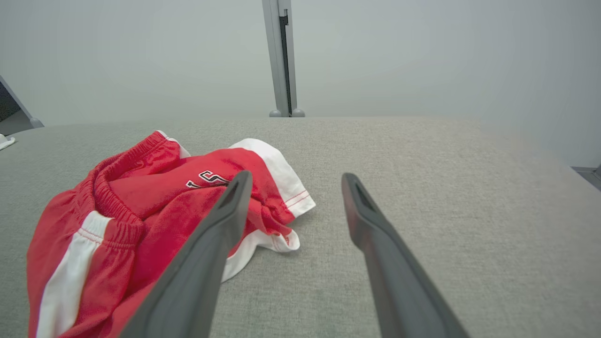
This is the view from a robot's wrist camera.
what depth is the shorts seen at (x=141, y=201) at
1: 18.7 cm 2: 37.6 cm 3: 53.4 cm 4: 26.5 cm
1

Find the depth of the surface at (x=212, y=195).
1: 17.5 cm 2: 70.4 cm 3: 35.1 cm
1

how far apart the shorts seen at (x=141, y=201) and the surface at (x=72, y=24)
1: 79.2 cm 2: 119.3 cm
1

